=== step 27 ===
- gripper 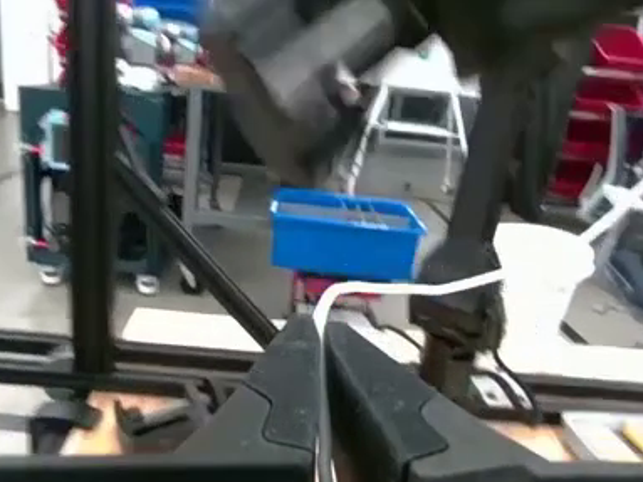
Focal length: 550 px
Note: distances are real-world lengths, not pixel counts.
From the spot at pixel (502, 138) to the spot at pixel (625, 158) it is 3.2 m.
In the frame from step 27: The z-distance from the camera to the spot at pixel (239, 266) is 2.7 m.
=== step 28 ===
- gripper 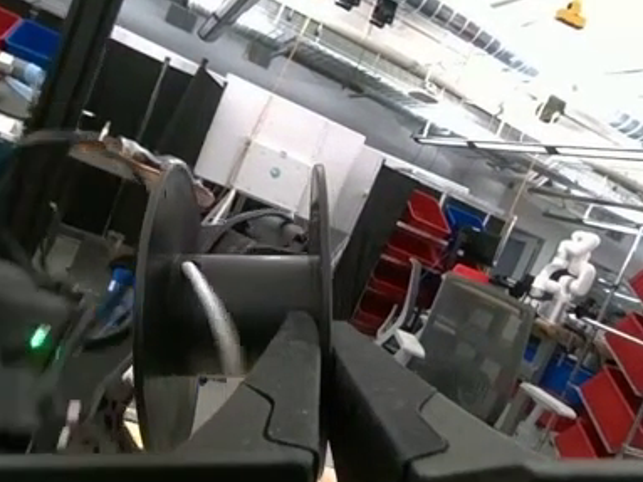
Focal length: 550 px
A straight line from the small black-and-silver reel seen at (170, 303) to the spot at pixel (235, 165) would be 4.9 m long.
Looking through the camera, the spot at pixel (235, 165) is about 4.9 m away.
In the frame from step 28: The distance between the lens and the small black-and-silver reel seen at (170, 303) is 0.1 m.
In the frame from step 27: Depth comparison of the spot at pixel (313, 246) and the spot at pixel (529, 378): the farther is the spot at pixel (313, 246).
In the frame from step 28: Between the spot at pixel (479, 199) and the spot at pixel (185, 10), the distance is 3.3 m.
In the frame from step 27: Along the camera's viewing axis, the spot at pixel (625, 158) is 3.3 m out.
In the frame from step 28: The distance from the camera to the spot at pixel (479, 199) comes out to 5.5 m.
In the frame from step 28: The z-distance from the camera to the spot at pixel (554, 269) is 3.5 m.
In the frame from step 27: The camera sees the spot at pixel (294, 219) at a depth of 1.9 m.
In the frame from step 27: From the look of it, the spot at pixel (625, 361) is 0.7 m from the camera.
